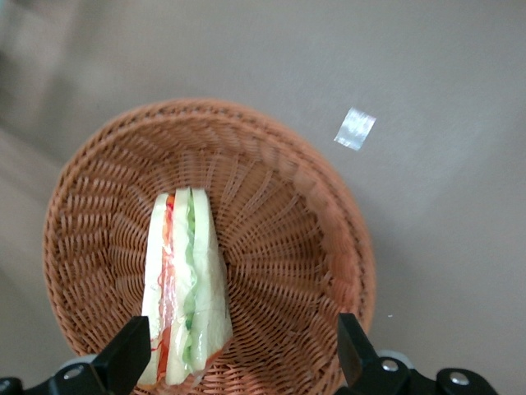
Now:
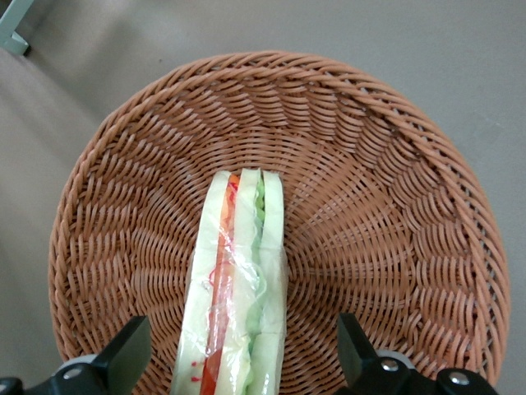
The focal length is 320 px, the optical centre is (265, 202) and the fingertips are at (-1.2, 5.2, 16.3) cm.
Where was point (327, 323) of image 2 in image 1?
[264, 292]
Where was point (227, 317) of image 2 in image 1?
[171, 305]
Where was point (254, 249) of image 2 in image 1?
[188, 254]
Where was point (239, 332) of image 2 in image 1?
[179, 314]
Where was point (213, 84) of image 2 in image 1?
[137, 131]
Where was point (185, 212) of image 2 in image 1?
[143, 228]
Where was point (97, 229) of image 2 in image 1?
[78, 253]
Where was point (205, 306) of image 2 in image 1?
[156, 300]
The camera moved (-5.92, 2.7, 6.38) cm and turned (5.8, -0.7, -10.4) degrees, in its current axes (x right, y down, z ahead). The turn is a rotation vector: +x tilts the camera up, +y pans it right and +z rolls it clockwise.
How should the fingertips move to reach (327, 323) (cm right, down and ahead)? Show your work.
In image 1: (264, 292)
Lens distortion: small
Without the rotation = (264, 292) rotated by (-5.8, 0.7, 10.4) degrees = (248, 327)
Parallax in x = 248 - 327 = -79 px
Pixels from centre = 248 - 265 = -17 px
Depth = (focal length * move right - pixels from centre * move ahead) / parallax = (320 * (-5.92) - (-17) * 6.38) / (-79) = (-1894.4 - (-108.46)) / (-79) = -1785.94 / (-79) = 22.6 cm
Right of the camera = (x - centre x) * depth / focal length = (327 - 265) * 22.6 / 320 = 4.4 cm
Down from the camera = (y - centre y) * depth / focal length = (323 - 202) * 22.6 / 320 = 8.5 cm
Offset = (right, down, depth) - fingertips = (4.4, 8.5, 22.6) - (-1.2, 5.2, 16.3) = (5.6, 3.3, 6.3) cm
Between the fingers? no
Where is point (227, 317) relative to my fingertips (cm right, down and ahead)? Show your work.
In image 1: (171, 305)
Lens distortion: small
Without the rotation = (171, 305) rotated by (-5.8, 0.7, 10.4) degrees = (151, 322)
Parallax in x = 151 - 227 = -76 px
Pixels from centre = 151 - 265 = -114 px
Depth = (focal length * move right - pixels from centre * move ahead) / parallax = (320 * (-5.92) - (-114) * 6.38) / (-76) = (-1894.4 - (-727.32)) / (-76) = -1167.08 / (-76) = 15.4 cm
Right of the camera = (x - centre x) * depth / focal length = (227 - 265) * 15.4 / 320 = -1.8 cm
Down from the camera = (y - centre y) * depth / focal length = (317 - 202) * 15.4 / 320 = 5.5 cm
Offset = (right, down, depth) - fingertips = (-1.8, 5.5, 15.4) - (-1.2, 5.2, 16.3) = (-0.6, 0.3, -0.9) cm
Between the fingers? yes
